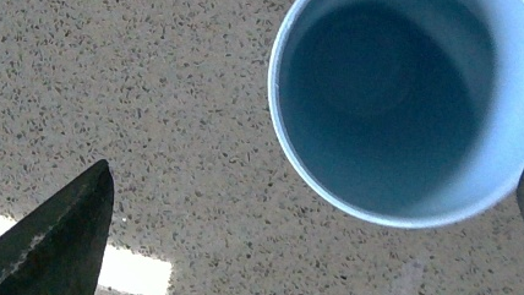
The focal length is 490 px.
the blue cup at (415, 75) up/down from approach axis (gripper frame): 4.4 cm down
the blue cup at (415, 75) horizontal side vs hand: right
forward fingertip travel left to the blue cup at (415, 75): 12.0 cm
